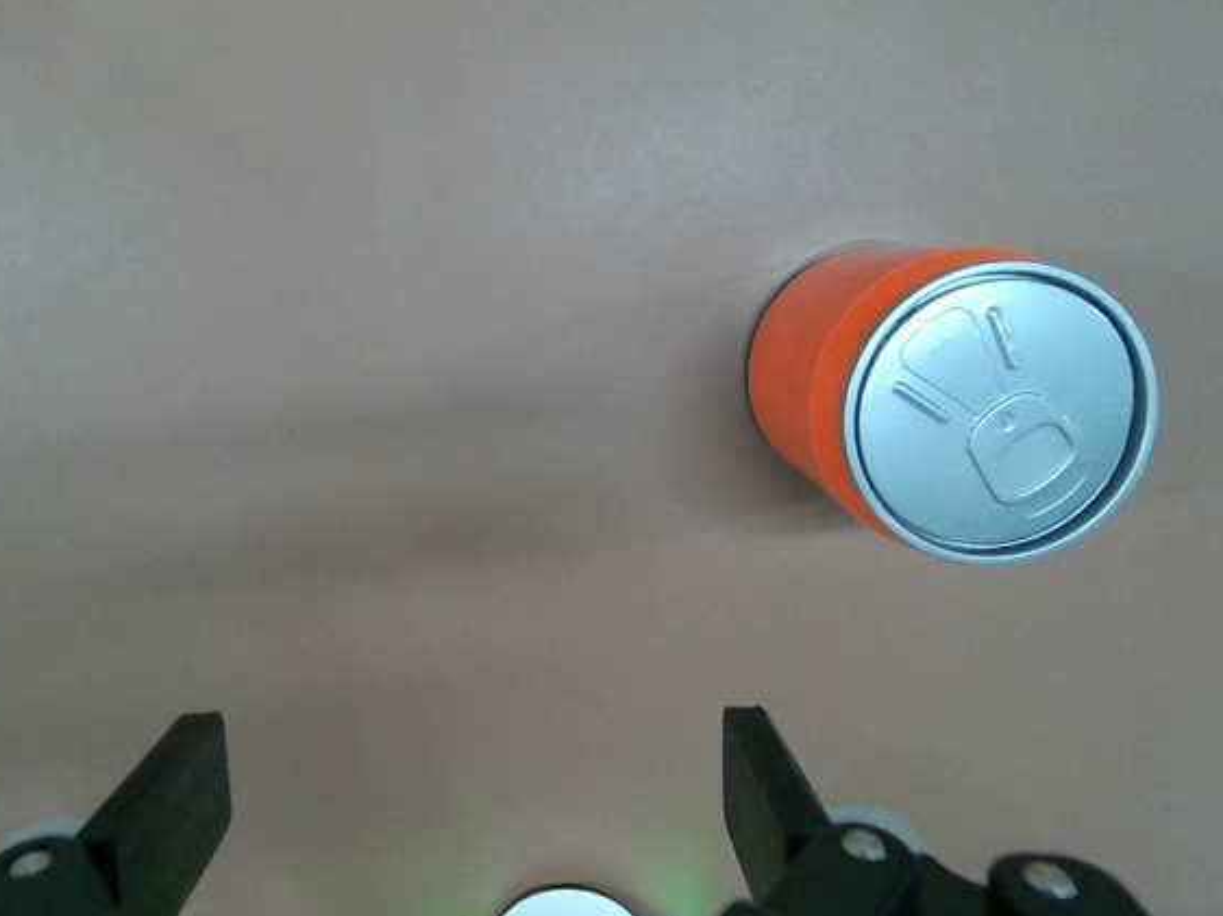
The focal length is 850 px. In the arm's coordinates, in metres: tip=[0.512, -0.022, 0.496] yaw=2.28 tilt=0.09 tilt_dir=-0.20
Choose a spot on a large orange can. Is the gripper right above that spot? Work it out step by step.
Large orange can: at (965, 394)
Where the gripper would land: (555, 383)
Error right in the picture ~ 0.223 m
Error up in the picture ~ 0.019 m
Picture right, in the arm's axes = (cos(yaw), sin(yaw)) = (cos(2.28), sin(2.28)) = (-0.651, 0.759)
Picture up, in the arm's axes = (-sin(yaw), cos(yaw)) = (-0.759, -0.651)
Move = error right * picture right + error up * picture up = 0.223 * (-0.651, 0.759) + 0.019 * (-0.759, -0.651) = (-0.160, 0.157) m
Target = tip + move = (0.512, -0.022) + (-0.160, 0.157) = (0.352, 0.135) m
Length of the move = sqrt((-0.160)**2 + 0.157**2) = 0.224 m
Lined up (within 0.02 m)? 0.224 >= 0.02, so no
